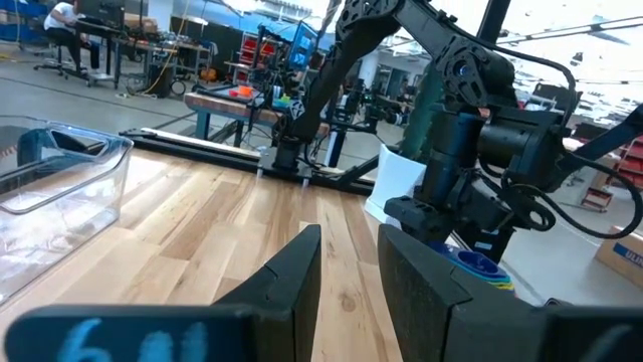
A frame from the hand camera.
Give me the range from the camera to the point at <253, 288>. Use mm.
64
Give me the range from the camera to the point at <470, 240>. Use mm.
821
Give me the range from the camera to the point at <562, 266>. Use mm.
3141
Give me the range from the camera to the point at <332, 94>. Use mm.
660
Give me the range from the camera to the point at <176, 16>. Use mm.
4265
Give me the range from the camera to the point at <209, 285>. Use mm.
368
